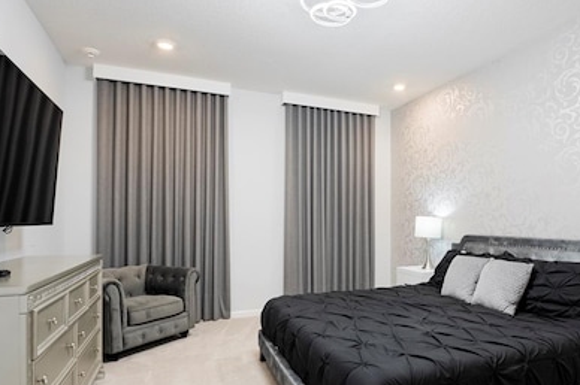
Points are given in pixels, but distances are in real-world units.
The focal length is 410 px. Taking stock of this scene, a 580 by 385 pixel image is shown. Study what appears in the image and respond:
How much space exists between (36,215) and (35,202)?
0.10m

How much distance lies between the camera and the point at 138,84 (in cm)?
485

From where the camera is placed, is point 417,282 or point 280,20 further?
point 417,282

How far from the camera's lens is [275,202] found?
5324 millimetres

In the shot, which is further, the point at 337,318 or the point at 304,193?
the point at 304,193

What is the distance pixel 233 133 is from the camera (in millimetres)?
5229

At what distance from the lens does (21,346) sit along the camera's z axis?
1.71m

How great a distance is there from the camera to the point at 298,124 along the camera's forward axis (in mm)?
5360

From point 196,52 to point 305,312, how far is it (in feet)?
9.04

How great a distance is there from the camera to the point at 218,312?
4893mm

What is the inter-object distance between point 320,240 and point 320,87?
1.94m

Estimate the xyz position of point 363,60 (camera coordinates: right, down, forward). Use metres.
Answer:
(0.77, -1.32, 4.09)

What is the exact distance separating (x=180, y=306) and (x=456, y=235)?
302cm

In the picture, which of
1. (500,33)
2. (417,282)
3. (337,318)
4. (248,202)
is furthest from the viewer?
(248,202)

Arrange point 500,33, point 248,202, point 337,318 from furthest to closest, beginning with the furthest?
point 248,202 → point 500,33 → point 337,318

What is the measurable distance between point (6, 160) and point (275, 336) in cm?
186

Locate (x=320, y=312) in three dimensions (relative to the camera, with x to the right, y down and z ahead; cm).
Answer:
(23, 84, 278)

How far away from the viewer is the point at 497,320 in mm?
2388

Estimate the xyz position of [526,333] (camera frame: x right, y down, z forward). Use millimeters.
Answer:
(1360, 810, 2078)

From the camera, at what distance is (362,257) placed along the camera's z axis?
5.51 metres

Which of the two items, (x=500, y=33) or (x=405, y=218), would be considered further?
(x=405, y=218)

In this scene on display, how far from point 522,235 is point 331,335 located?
89.8 inches

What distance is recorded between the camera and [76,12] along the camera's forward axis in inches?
140
